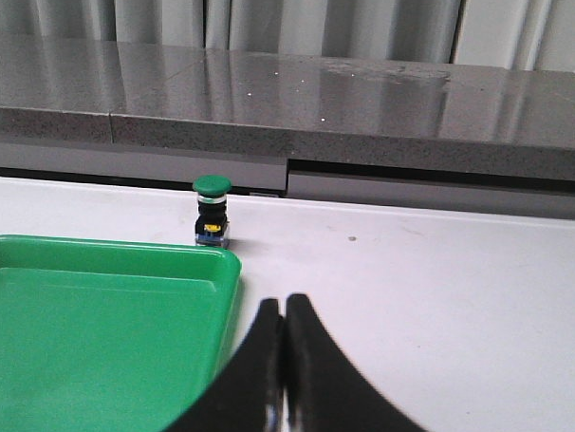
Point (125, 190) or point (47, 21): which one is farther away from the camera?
point (47, 21)
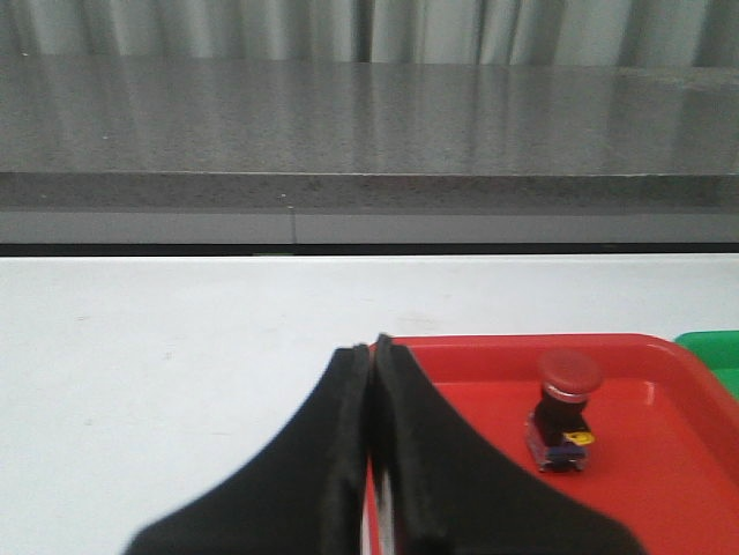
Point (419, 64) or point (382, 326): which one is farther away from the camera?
point (419, 64)
